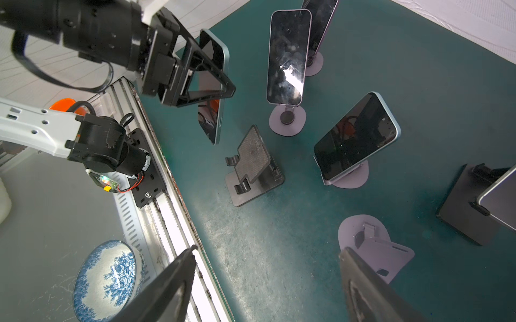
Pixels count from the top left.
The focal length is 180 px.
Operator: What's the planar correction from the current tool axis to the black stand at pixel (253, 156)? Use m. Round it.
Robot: left: 0.02 meters / down: 0.04 meters
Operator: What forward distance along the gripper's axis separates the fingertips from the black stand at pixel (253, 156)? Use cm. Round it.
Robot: 19 centimeters
